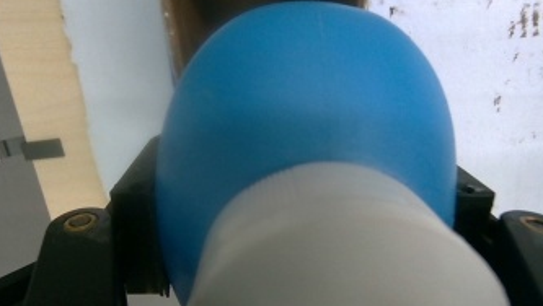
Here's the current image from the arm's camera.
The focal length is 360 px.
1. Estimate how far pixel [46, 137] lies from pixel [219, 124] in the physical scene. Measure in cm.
Roughly 37.2 cm
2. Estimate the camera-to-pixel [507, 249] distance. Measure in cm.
Roughly 8.2 cm
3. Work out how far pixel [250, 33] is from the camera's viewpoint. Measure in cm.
Roughly 8.4 cm
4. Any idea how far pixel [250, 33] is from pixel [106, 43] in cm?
Roughly 29.9 cm
